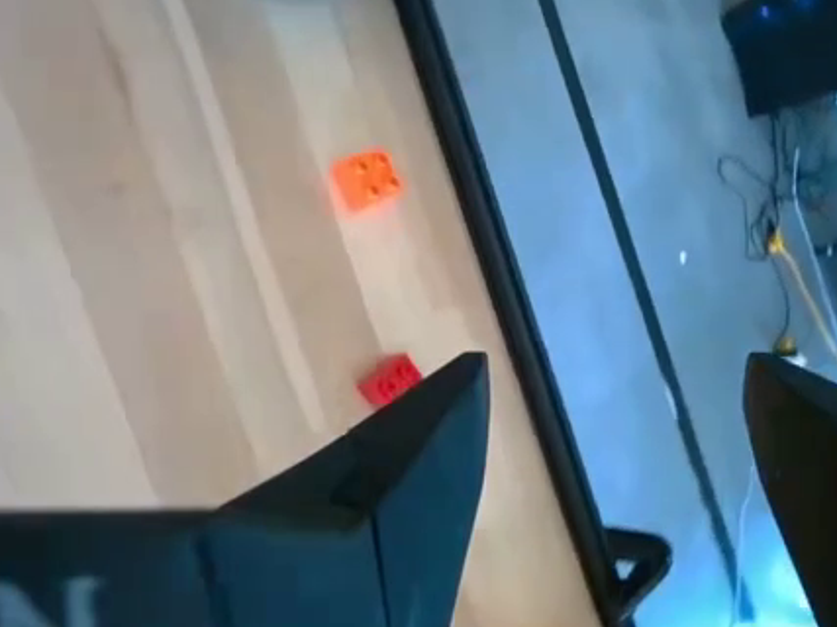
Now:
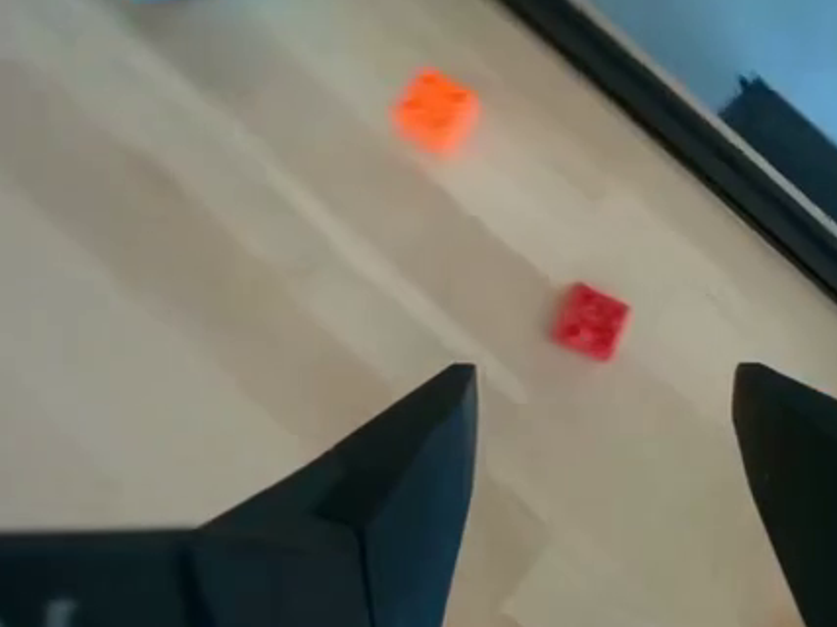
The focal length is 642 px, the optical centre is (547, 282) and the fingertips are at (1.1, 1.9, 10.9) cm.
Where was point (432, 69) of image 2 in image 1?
[387, 153]
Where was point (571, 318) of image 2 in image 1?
[383, 380]
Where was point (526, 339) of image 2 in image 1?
[341, 382]
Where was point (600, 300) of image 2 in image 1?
[409, 375]
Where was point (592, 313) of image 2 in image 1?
[398, 382]
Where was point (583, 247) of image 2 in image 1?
[412, 336]
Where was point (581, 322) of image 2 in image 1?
[388, 386]
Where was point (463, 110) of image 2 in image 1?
[388, 193]
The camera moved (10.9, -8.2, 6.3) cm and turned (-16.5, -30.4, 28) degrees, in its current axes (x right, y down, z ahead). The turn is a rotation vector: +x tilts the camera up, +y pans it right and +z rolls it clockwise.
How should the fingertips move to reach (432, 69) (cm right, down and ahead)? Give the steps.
Match in image 1: (387, 153)
Lens distortion: small
With the camera's turn undone = (387, 153) rotated by (16.5, 30.4, -28) degrees = (630, -35)
Disparity in x = 630 - 432 = 198 px
Pixels from centre = 630 - 547 = 83 px
Depth = (focal length * move right - pixels from centre * move ahead) / disparity = (642 * 10.9 - 83 * 6.3) / 198 = (6997.8 - 522.9) / 198 = 6474.9 / 198 = 32.7 cm
Right of the camera = (x - centre x) * depth / focal length = (432 - 547) * 32.7 / 642 = -5.9 cm
Down from the camera = (y - centre y) * depth / focal length = (69 - 282) * 32.7 / 642 = -10.8 cm
Offset = (right, down, depth) - fingertips = (-5.9, -10.8, 32.7) - (1.1, 1.9, 10.9) = (-7.0, -12.7, 21.8) cm
Between the fingers? no
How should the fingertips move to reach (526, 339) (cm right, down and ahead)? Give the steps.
Match in image 1: (341, 382)
Lens distortion: small
With the camera's turn undone = (341, 382) rotated by (16.5, 30.4, -28) degrees = (704, 199)
Disparity in x = 704 - 526 = 178 px
Pixels from centre = 704 - 547 = 157 px
Depth = (focal length * move right - pixels from centre * move ahead) / disparity = (642 * 10.9 - 157 * 6.3) / 178 = (6997.8 - 989.1) / 178 = 6008.7 / 178 = 33.8 cm
Right of the camera = (x - centre x) * depth / focal length = (526 - 547) * 33.8 / 642 = -1.1 cm
Down from the camera = (y - centre y) * depth / focal length = (339 - 282) * 33.8 / 642 = 3.0 cm
Offset = (right, down, depth) - fingertips = (-1.1, 3.0, 33.8) - (1.1, 1.9, 10.9) = (-2.2, 1.1, 22.9) cm
Between the fingers? no
